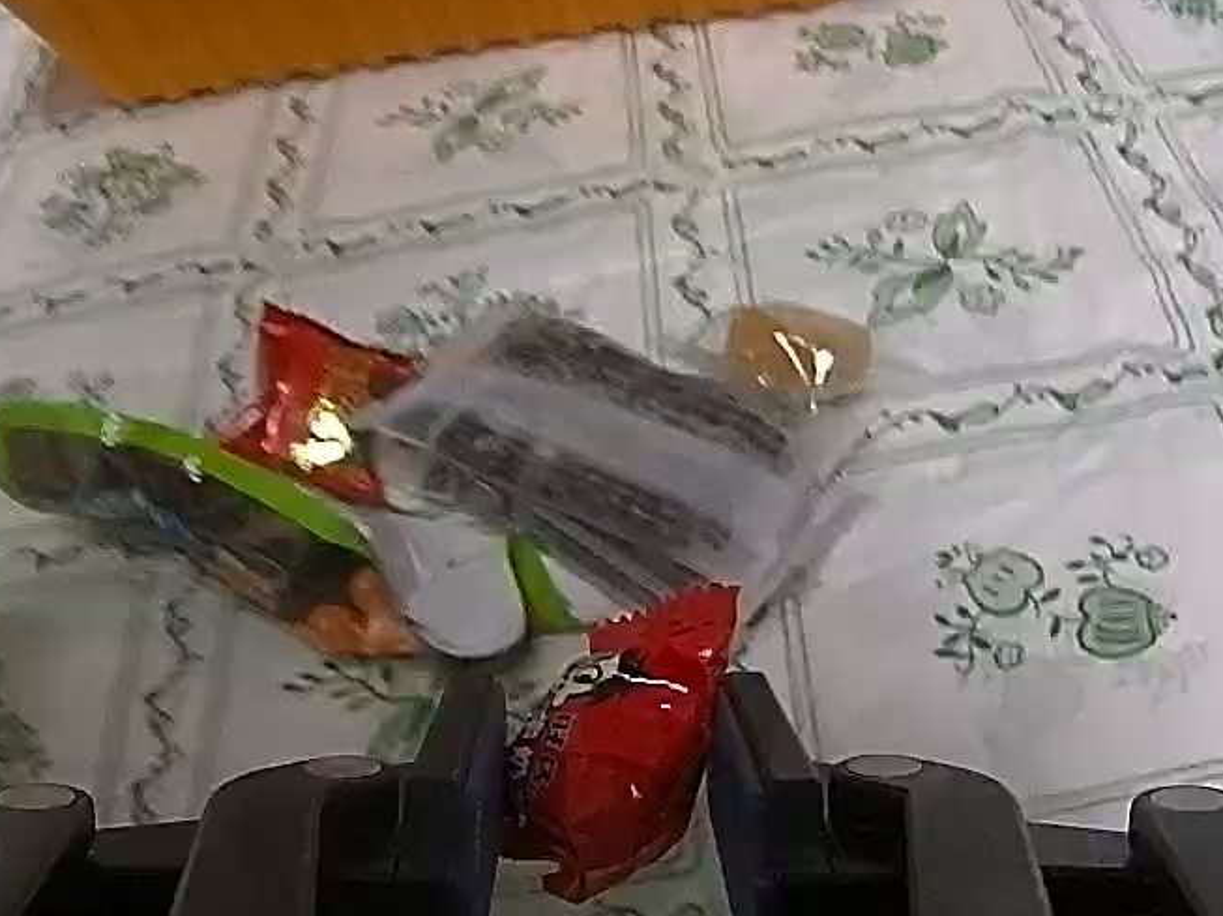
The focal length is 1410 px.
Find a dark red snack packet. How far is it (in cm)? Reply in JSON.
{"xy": [604, 770], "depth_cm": 13.1}
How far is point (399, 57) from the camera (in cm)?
38.1
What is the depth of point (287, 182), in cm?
35.0
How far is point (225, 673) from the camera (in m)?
0.240
